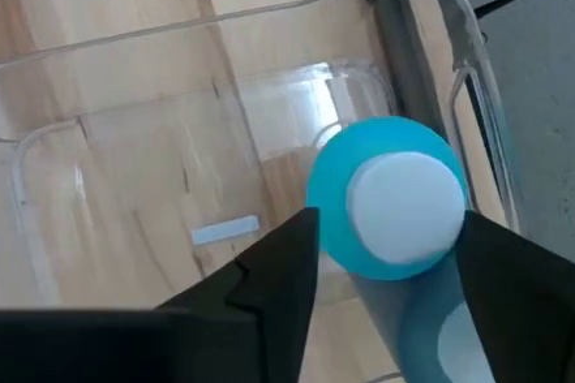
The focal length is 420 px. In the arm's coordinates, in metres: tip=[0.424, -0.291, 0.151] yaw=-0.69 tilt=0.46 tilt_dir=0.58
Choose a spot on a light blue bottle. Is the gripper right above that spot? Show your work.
Light blue bottle: pixel (387, 197)
Spot straight below the gripper: (388, 226)
Error right in the picture ≈ -0.003 m
Error up in the picture ≈ 0.008 m
Picture right, in the arm's axes = (cos(yaw), sin(yaw)) = (cos(-0.69), sin(-0.69)) = (0.771, -0.637)
Picture up, in the arm's axes = (-sin(yaw), cos(yaw)) = (0.637, 0.771)
Move = error right × picture right + error up × picture up = -0.003 × (0.771, -0.637) + 0.008 × (0.637, 0.771) = (0.003, 0.008) m
Goal = tip + move = (0.424, -0.291) + (0.003, 0.008) = (0.427, -0.283) m
Distance to move = √(0.003² + 0.008²) = 0.009 m
Lined up (within 0.02 m)? 0.009 < 0.02, so yes
